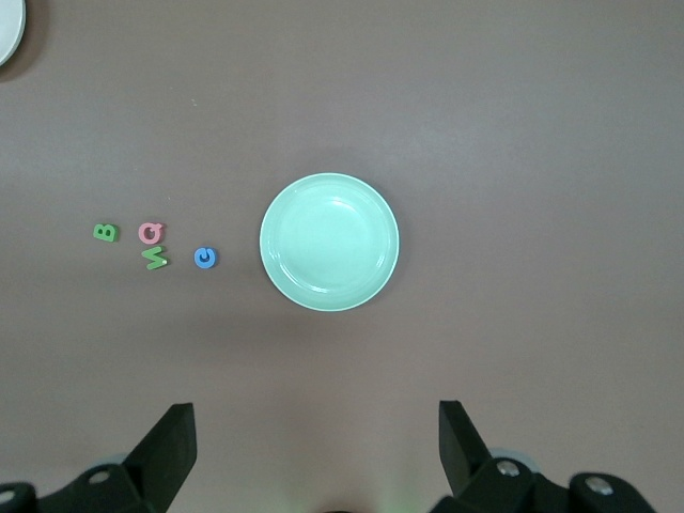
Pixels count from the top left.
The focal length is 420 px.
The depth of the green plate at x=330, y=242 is 61 centimeters.
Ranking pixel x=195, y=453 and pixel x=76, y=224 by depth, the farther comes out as pixel x=76, y=224.
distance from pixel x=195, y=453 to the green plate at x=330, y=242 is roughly 47 centimeters
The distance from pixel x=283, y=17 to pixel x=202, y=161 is 23 centimeters.
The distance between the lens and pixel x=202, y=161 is 60 centimeters.
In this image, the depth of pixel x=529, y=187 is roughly 59 centimeters.
